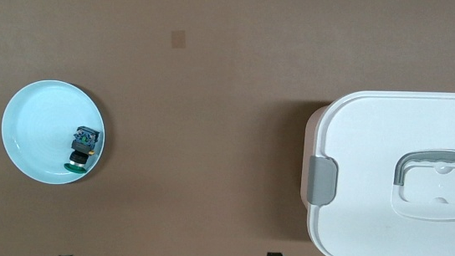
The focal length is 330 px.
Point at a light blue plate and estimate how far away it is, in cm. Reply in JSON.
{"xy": [43, 116], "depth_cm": 58.1}
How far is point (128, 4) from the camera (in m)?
0.55
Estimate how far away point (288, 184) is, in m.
0.59
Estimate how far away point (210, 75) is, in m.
0.56
